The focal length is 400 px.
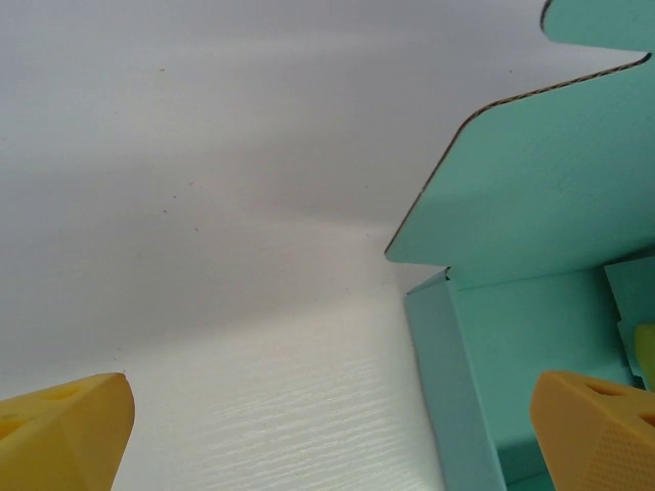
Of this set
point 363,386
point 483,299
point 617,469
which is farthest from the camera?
point 483,299

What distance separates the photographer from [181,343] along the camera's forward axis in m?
0.181

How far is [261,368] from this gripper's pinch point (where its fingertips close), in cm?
10.1

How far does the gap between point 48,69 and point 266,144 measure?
0.113 meters

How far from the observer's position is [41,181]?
18.4 cm

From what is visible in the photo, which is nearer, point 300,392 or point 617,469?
point 617,469

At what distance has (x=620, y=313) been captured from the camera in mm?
217

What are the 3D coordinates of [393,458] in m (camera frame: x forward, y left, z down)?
(0.189, -0.033, 0.101)

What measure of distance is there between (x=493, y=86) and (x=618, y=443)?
25.2 cm

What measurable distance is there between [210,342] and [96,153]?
0.350 ft

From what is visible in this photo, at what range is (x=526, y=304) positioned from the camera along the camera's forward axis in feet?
0.731

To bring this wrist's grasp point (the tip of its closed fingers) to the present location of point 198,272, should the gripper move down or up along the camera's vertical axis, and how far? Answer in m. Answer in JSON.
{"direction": "up", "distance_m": 0.022}

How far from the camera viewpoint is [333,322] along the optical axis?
20.0cm

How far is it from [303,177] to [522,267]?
0.121 meters

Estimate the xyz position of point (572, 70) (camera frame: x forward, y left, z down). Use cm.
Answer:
(28.9, -18.1, -12.8)

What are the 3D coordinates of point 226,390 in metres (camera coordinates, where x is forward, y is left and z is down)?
(0.180, 0.044, 0.065)

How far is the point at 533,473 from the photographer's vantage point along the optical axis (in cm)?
20.0

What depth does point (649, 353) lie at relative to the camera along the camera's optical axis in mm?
196

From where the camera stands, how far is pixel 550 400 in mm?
86

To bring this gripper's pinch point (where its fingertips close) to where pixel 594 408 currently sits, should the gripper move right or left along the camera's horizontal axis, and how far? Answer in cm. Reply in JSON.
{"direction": "right", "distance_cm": 4.8}

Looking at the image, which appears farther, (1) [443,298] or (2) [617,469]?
(1) [443,298]

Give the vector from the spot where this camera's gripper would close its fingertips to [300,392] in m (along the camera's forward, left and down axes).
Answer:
(0.094, 0.013, 0.034)

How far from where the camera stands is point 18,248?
175mm

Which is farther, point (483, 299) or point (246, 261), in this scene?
point (483, 299)

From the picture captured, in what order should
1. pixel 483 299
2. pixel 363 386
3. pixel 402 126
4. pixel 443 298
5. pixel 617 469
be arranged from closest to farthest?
1. pixel 617 469
2. pixel 443 298
3. pixel 363 386
4. pixel 483 299
5. pixel 402 126

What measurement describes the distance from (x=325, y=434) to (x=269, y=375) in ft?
0.123

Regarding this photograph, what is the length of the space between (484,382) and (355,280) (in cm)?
8.5
